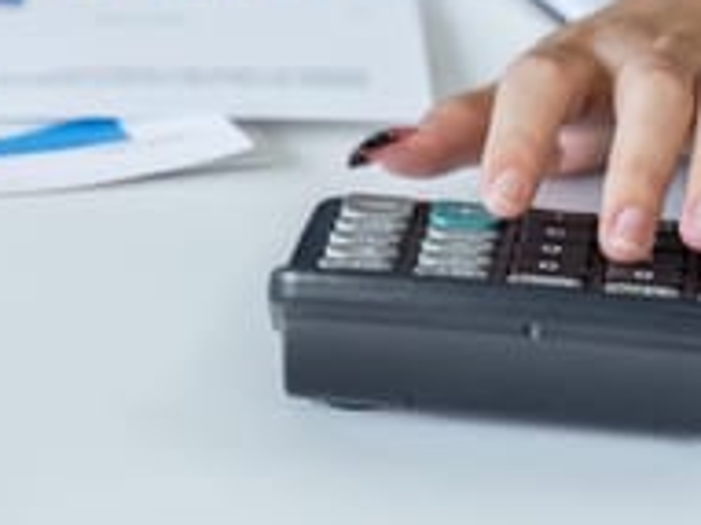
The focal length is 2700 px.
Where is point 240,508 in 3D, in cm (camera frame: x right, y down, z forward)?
(-2, 5, 53)

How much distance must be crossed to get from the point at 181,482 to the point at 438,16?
0.27m

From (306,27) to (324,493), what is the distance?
0.25 meters

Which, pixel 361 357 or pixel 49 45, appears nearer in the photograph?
pixel 361 357

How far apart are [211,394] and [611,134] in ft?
0.46

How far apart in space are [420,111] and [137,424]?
0.18 metres

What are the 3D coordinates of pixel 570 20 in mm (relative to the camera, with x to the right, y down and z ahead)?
(60, -66, 733)

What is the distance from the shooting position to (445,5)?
31.0 inches

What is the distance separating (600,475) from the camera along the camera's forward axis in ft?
1.76

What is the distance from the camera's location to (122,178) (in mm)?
666

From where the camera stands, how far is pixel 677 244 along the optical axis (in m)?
0.58

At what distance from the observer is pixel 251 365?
58 centimetres

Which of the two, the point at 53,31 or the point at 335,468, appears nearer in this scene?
the point at 335,468

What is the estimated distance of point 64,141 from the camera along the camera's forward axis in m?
0.69

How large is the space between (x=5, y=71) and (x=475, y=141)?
0.49 feet

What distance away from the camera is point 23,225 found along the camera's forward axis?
65 cm

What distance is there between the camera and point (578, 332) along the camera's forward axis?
54 centimetres

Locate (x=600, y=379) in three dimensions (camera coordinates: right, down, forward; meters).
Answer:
(0.05, 0.02, 0.54)

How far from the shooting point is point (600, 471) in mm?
538

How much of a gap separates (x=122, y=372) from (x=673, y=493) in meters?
0.12

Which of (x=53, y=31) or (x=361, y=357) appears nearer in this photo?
(x=361, y=357)
